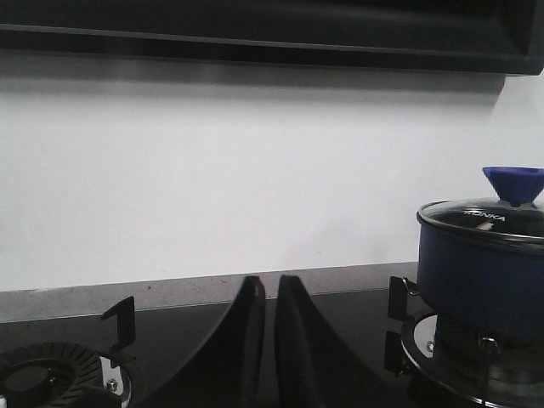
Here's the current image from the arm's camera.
Operator: Judge whether the spot at pixel (341, 354) lies more than 10 cm away from the camera.
A. No B. Yes
Robot: A
Operator: Next, the distance between the spot at pixel (477, 125) and the spot at pixel (341, 354).
A. 151.3 cm B. 67.9 cm C. 101.3 cm D. 45.5 cm
Robot: B
Operator: How far is the spot at pixel (423, 233) from me, looking through this camera?
A. 19.4 cm B. 41.0 cm C. 9.1 cm D. 86.8 cm
Robot: B
